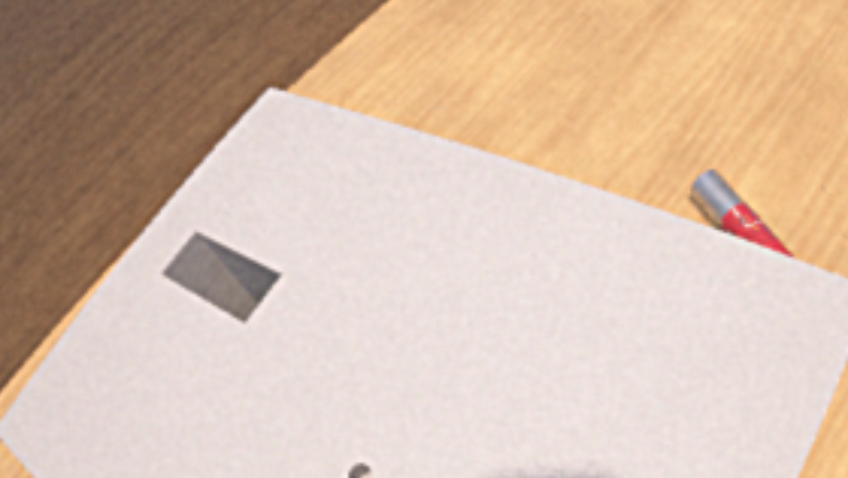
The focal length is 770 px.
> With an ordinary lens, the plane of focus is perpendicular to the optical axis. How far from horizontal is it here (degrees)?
~40°
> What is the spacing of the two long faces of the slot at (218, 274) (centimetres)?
~1.9 centimeters
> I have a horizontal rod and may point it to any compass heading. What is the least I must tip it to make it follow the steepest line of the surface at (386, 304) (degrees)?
~0°
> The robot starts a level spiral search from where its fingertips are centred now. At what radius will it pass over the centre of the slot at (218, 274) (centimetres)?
~13.8 centimeters
